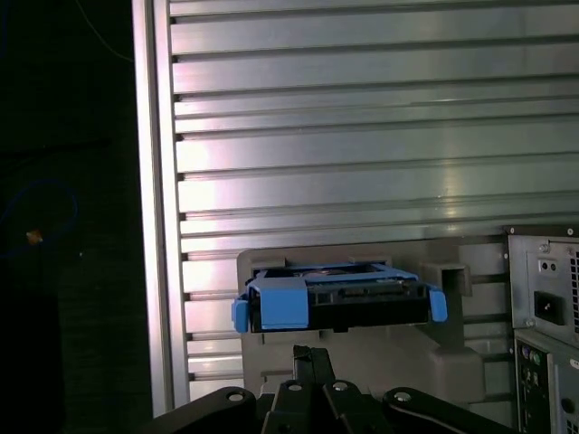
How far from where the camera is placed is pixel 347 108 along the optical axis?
1.177 feet

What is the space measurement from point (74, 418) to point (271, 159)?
1292 millimetres

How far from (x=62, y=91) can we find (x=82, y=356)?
0.898m

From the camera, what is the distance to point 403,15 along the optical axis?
0.360 metres

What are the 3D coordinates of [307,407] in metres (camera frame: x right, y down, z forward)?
(0.005, 0.052, 0.099)

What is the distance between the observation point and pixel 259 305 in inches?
7.81

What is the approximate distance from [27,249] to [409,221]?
1.306 meters

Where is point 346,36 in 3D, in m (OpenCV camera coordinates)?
(0.057, -0.187, 0.360)

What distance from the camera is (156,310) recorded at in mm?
352

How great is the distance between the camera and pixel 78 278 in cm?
118.9

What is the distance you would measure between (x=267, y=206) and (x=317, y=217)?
5.1 centimetres

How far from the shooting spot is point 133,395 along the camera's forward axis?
1.174 m

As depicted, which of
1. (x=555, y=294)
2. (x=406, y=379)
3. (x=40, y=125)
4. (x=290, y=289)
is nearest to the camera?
(x=290, y=289)

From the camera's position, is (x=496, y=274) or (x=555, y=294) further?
(x=496, y=274)

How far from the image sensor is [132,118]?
47.33 inches

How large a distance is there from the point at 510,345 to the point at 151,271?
36.7cm

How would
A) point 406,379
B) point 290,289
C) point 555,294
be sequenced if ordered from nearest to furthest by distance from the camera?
point 290,289 → point 555,294 → point 406,379

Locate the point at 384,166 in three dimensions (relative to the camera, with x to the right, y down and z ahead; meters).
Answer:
(0.094, -0.055, 0.358)

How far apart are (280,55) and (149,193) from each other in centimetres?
19.1

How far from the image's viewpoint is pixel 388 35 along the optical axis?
1.180ft

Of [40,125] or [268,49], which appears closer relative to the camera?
[268,49]

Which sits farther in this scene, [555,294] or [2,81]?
[2,81]

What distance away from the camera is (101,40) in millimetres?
1215
